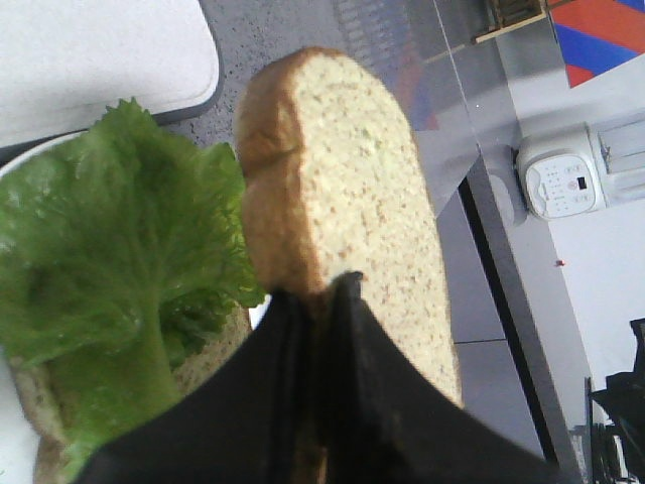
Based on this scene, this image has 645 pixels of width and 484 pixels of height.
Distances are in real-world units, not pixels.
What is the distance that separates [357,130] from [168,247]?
9.6cm

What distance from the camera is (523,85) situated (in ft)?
4.741

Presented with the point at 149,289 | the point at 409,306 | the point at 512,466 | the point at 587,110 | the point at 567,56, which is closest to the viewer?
the point at 512,466

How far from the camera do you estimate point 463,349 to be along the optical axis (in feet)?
3.700

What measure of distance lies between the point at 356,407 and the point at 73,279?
0.131 meters

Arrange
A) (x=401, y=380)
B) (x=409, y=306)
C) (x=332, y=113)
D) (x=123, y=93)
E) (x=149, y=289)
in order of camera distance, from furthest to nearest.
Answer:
(x=123, y=93) > (x=149, y=289) > (x=409, y=306) > (x=332, y=113) > (x=401, y=380)

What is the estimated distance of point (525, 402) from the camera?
1.108m

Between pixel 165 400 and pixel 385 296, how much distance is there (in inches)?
3.76

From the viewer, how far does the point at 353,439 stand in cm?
8.1

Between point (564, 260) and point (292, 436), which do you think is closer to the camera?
point (292, 436)

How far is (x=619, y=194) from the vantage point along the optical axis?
3.693ft

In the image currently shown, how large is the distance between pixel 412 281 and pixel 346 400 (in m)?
0.078

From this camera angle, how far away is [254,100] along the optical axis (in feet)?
0.417

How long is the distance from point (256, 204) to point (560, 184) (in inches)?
46.68

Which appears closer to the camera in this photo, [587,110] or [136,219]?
[136,219]

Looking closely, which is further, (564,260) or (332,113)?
(564,260)

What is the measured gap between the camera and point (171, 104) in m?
0.265

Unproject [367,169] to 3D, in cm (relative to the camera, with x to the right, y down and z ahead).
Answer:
(1.3, -1.5, 14.8)

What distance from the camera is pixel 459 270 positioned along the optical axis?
41.67 inches

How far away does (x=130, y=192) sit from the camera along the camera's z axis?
0.636 feet

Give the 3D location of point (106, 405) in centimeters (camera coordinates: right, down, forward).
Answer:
(-7.4, 6.3, 16.9)

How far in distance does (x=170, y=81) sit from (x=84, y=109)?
0.197 feet

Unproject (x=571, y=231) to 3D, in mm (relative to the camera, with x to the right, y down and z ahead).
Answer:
(773, 36, 1550)
